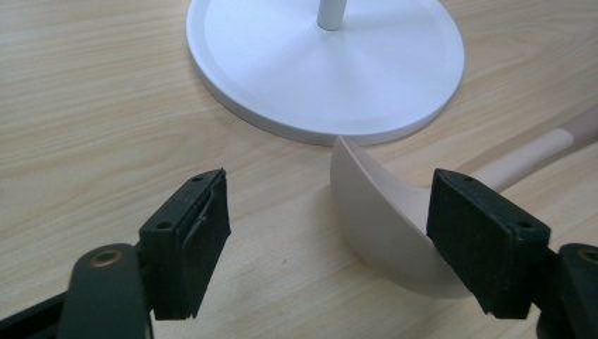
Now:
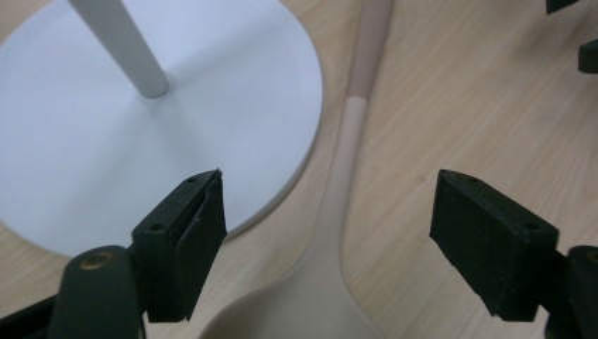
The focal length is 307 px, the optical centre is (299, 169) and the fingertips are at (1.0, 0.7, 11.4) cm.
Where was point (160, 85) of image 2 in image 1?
[336, 23]
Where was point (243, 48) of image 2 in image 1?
[404, 23]
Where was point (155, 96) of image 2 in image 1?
[329, 29]
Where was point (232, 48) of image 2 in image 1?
[395, 20]
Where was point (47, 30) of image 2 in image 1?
out of view
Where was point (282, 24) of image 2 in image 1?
[439, 19]
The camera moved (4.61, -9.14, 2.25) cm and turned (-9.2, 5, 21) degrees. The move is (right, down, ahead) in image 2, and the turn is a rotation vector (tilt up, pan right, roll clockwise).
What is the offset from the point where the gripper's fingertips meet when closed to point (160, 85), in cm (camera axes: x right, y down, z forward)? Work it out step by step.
Match in image 1: (336, 23)
Lens distortion: small
Without the rotation = (336, 23) rotated by (9.2, -5, -21) degrees = (242, -41)
Shift in y = -41 − 85 = -126 px
Pixels from centre = -41 − 169 = -210 px
Depth = (focal length × move down − pixels from centre × move ahead) / shift = (307 × (-9.14) − (-210) × 2.25) / (-126) = (-2805.98 − (-472.5)) / (-126) = -2333.48 / (-126) = 18.5 cm
Right of the camera = (x − centre x) × depth / focal length = (160 − 299) × 18.5 / 307 = -8.4 cm
Down from the camera = (y − centre y) × depth / focal length = (85 − 169) × 18.5 / 307 = -5.1 cm
From the fingertips = (right, down, depth) − fingertips = (-8.4, -5.1, 18.5) − (1.0, 0.7, 11.4) = (-9.4, -5.8, 7.1) cm
Between the fingers? no
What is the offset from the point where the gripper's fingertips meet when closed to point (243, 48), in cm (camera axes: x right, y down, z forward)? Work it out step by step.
Match in image 1: (404, 23)
Lens distortion: small
Without the rotation = (404, 23) rotated by (9.2, -5, -21) degrees = (312, -65)
Shift in y = -65 − 48 = -113 px
Pixels from centre = -65 − 169 = -234 px
Depth = (focal length × move down − pixels from centre × move ahead) / shift = (307 × (-9.14) − (-234) × 2.25) / (-113) = (-2805.98 − (-526.5)) / (-113) = -2279.48 / (-113) = 20.2 cm
Right of the camera = (x − centre x) × depth / focal length = (243 − 299) × 20.2 / 307 = -3.7 cm
Down from the camera = (y − centre y) × depth / focal length = (48 − 169) × 20.2 / 307 = -8.0 cm
From the fingertips = (right, down, depth) − fingertips = (-3.7, -8.0, 20.2) − (1.0, 0.7, 11.4) = (-4.7, -8.7, 8.8) cm
Between the fingers? no
